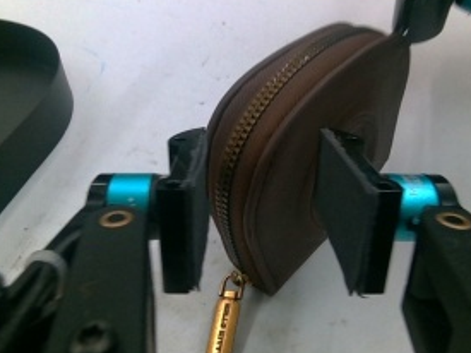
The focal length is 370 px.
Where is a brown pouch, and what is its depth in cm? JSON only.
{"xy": [329, 83], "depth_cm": 10.5}
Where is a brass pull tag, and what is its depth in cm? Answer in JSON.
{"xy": [220, 341], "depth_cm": 13.9}
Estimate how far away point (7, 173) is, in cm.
18.0
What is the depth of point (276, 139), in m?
0.10
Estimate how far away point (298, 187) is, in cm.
11.6
